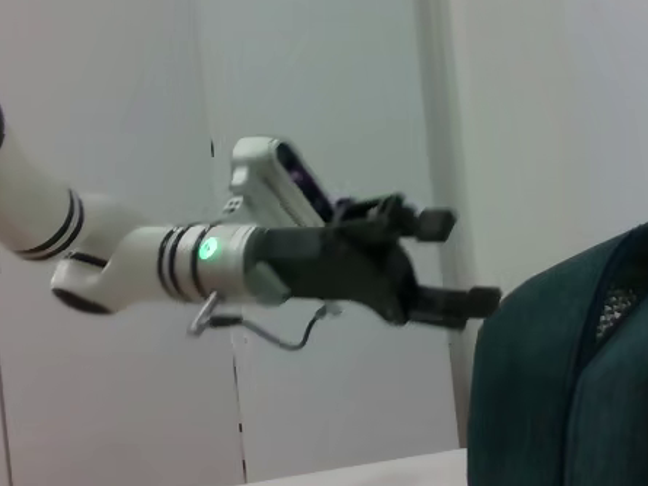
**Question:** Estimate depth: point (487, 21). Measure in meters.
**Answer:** 1.16 metres.

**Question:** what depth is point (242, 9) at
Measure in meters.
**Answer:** 1.37 metres.

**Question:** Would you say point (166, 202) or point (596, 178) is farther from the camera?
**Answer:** Point (166, 202).

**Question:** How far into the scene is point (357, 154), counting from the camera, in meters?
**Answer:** 1.39 metres.

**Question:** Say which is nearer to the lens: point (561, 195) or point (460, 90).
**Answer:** Point (561, 195).

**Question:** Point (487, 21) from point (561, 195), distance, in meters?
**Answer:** 0.28 metres.

